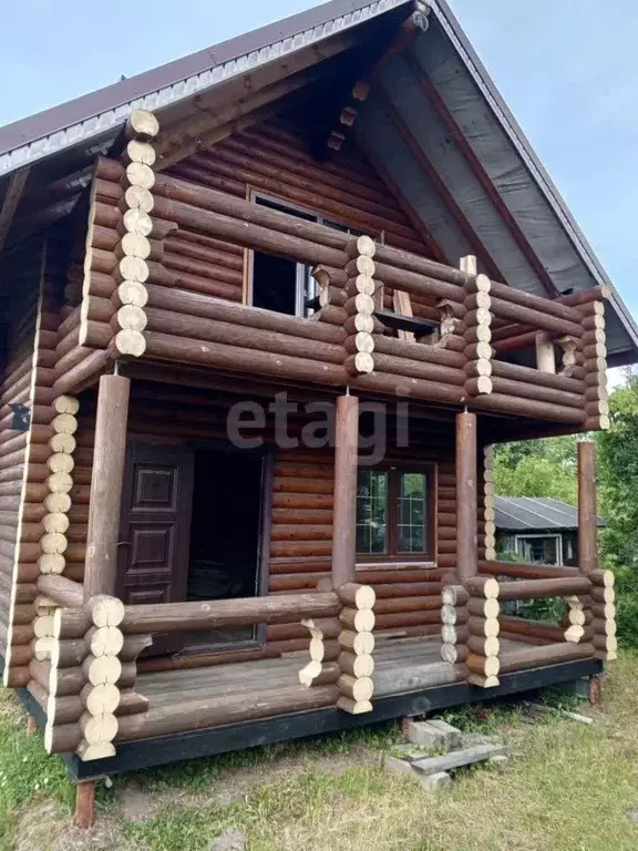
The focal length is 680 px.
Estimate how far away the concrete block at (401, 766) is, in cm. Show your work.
Opposite edges: (383, 762), (420, 776)
True size ≈ 33.7 cm
Size in pixels = √((420 - 383)² + (776 - 762)²) = 40 px
Depth = focal length · true size / size in pixels = 680 · 33.7 / 40 = 572.9 cm
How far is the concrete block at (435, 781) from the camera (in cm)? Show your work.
Opposite edges: (419, 783), (451, 779)
True size ≈ 26.5 cm
Size in pixels = √((451 - 419)² + (783 - 779)²) = 32 px
Depth = focal length · true size / size in pixels = 680 · 26.5 / 32 = 563.1 cm
